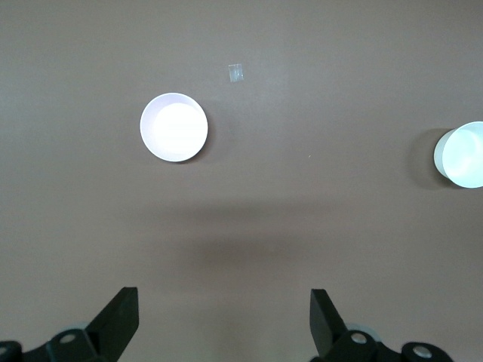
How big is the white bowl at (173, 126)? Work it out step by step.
Real size ≈ 12.4 cm
Edge pixels: (173, 93), (173, 161)
Apparent size = 161 - 93 = 68 px
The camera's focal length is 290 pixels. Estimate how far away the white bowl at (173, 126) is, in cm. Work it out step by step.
Depth = focal length · real size / apparent size = 290 · 12.4 / 68 = 52.9 cm
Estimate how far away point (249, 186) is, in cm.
57.2
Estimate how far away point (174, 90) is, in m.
0.542
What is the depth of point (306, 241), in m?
0.589
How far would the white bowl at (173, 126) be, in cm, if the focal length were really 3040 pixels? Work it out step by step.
Depth = focal length · real size / apparent size = 3040 · 12.4 / 68 = 554.4 cm
